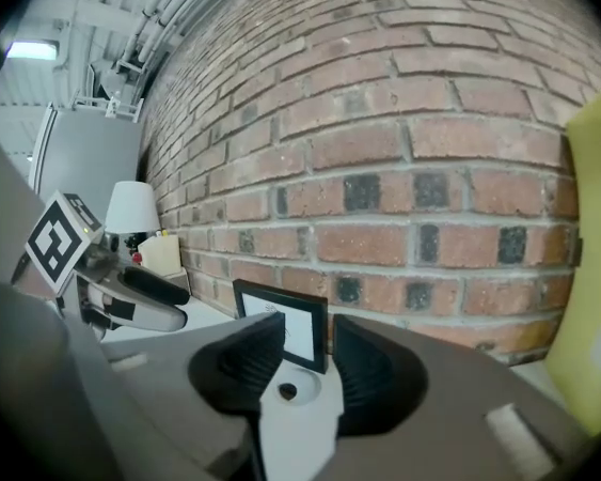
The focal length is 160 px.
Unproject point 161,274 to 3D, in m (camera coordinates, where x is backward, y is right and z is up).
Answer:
(-0.357, -0.370, -0.092)

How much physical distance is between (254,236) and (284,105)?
21.6cm

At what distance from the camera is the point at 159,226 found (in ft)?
1.724

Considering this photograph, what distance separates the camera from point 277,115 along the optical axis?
214 millimetres

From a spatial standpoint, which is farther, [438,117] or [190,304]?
[190,304]

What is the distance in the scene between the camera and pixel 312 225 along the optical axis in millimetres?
207

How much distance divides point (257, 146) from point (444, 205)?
0.272m

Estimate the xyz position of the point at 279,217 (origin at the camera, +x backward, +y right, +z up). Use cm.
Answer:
(-23.1, -3.1, 3.3)

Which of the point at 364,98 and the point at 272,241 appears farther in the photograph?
the point at 272,241

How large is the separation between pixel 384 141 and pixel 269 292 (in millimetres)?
229

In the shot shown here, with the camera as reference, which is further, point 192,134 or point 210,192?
point 192,134

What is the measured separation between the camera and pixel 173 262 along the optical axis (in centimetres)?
38.7

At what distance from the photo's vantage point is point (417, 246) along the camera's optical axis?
5.79 inches

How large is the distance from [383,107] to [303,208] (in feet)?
0.531

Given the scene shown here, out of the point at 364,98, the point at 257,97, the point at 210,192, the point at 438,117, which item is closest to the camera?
the point at 438,117

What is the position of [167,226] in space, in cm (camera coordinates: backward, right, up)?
(-48.4, -47.2, 4.7)

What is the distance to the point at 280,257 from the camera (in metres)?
0.238

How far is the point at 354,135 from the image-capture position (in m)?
0.164

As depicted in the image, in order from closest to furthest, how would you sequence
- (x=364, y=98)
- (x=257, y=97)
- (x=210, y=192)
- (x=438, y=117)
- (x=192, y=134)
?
(x=438, y=117) < (x=364, y=98) < (x=257, y=97) < (x=210, y=192) < (x=192, y=134)

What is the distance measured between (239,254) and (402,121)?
0.313m

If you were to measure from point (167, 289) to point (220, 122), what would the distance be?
0.337 meters

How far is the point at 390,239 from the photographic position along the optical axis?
162 mm

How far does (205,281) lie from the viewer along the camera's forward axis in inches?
14.45
